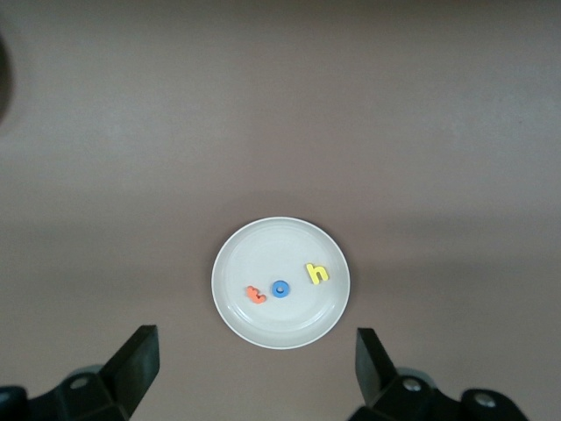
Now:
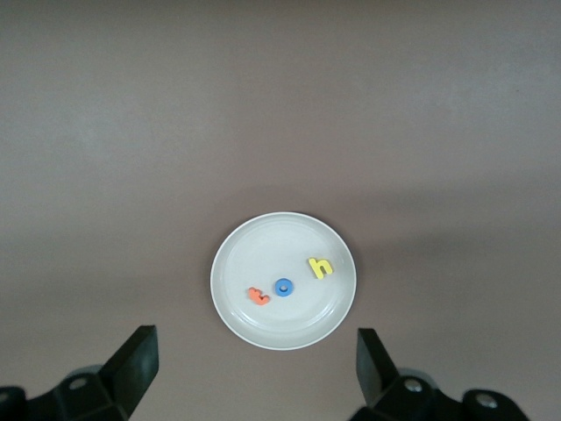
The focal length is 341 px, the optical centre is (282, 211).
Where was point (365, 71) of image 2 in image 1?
[374, 92]
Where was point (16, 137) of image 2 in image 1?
[50, 126]
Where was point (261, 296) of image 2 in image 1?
[258, 295]
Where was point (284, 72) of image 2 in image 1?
[299, 87]
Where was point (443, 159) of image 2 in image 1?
[444, 181]
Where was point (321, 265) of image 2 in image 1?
[317, 271]
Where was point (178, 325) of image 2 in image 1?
[178, 315]
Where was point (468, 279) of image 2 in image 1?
[460, 299]
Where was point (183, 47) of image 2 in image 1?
[208, 57]
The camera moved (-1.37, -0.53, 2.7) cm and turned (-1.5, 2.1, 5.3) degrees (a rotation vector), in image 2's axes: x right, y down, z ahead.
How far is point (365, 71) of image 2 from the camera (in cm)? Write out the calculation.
In image 1: (374, 92)
Lens distortion: small
Without the rotation = (374, 92) rotated by (1.5, -2.1, -5.3) degrees = (350, 76)
Shift in x = 350 - 365 = -15 px
Pixels from centre = 350 - 282 = 68 px
Depth = (focal length · move right - pixels from centre · move ahead) / shift = (341 · (-1.37) - 68 · 2.7) / (-15) = (-467.17 - 183.6) / (-15) = -650.77 / (-15) = 43.4 cm
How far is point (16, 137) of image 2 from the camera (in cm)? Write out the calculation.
In image 1: (50, 126)
Lens distortion: small
Without the rotation = (50, 126) rotated by (1.5, -2.1, -5.3) degrees = (22, 137)
Shift in x = 22 - 16 = 6 px, too small to triangulate
Depth by eye ≈ 44.4 cm
